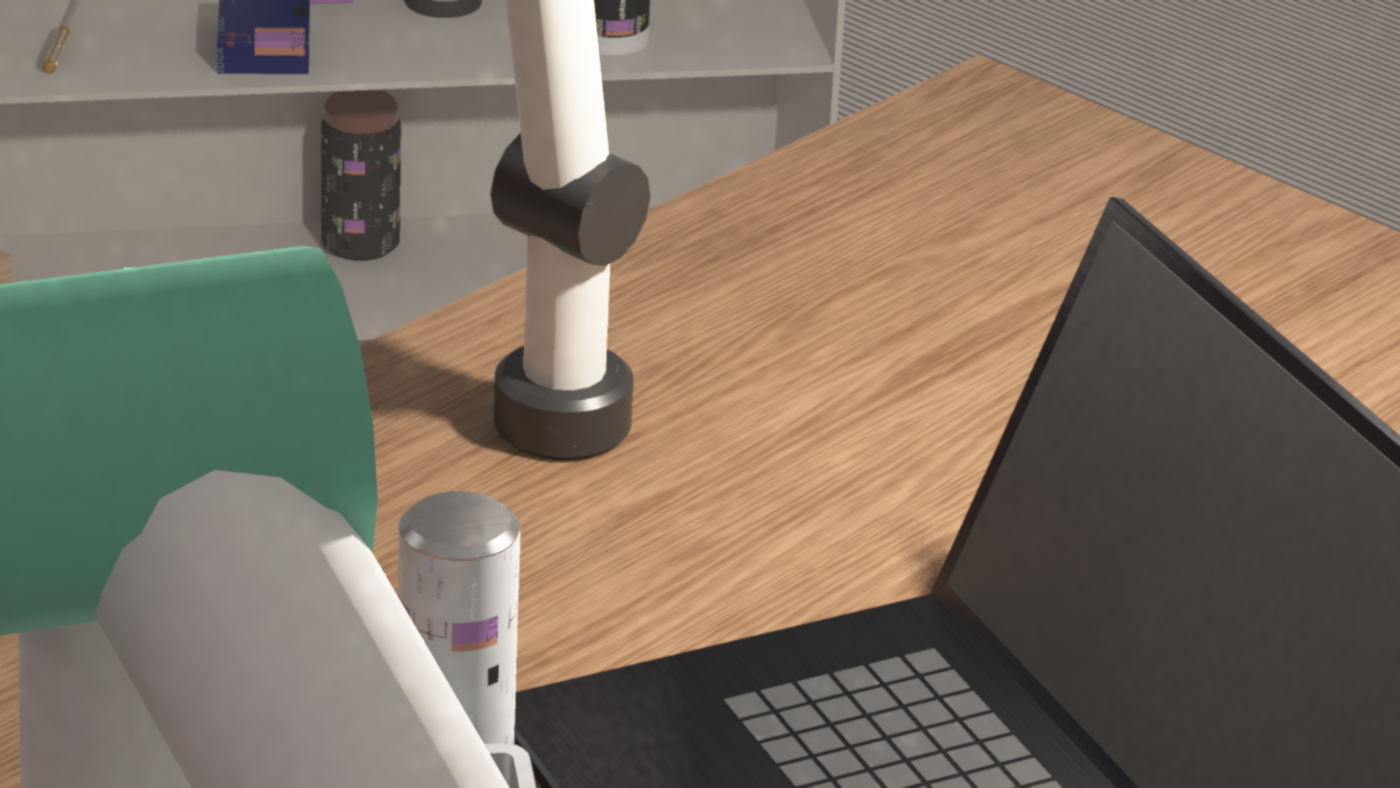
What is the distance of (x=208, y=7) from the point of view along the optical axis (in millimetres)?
3273

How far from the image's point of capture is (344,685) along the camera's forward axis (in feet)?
3.765

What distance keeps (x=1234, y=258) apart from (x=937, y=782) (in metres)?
0.563

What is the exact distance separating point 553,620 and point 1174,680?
31.5cm

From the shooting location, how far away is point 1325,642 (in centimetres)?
175.2

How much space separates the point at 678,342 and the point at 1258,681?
1.689ft

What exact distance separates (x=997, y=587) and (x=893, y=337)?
1.001ft

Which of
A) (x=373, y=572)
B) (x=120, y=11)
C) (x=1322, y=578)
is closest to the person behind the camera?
(x=373, y=572)

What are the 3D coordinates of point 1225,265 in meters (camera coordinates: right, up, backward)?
(0.296, 0.072, -2.307)

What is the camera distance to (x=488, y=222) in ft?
11.333

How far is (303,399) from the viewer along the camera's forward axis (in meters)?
1.176

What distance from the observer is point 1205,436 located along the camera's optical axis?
1.834 m

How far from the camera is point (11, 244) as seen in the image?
3383mm

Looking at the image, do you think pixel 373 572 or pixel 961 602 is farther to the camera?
pixel 961 602

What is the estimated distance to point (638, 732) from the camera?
1.873 m

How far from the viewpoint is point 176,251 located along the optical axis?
3386 mm

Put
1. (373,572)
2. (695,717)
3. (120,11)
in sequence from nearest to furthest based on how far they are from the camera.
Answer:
(373,572), (695,717), (120,11)

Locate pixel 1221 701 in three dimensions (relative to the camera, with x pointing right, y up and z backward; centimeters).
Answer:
(22.9, -13.5, -180.2)

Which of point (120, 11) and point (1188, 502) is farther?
point (120, 11)

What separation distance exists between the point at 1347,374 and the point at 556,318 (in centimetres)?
44.5

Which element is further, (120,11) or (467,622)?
(120,11)

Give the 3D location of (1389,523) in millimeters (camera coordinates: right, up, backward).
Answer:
(291, -55, -1730)

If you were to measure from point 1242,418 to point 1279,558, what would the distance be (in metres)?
0.070
